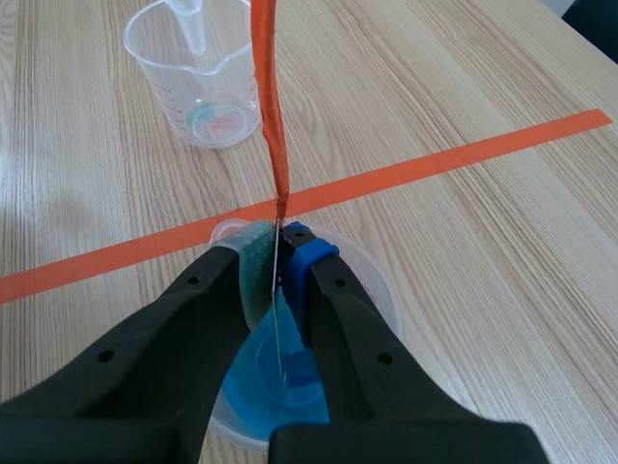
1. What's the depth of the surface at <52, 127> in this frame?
Estimated at 329 mm.
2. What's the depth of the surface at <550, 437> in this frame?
Estimated at 206 mm.
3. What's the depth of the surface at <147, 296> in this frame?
Estimated at 251 mm.
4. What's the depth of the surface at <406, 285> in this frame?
Estimated at 253 mm.
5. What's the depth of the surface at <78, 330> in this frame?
Estimated at 240 mm.
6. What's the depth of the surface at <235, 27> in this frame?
Estimated at 287 mm.
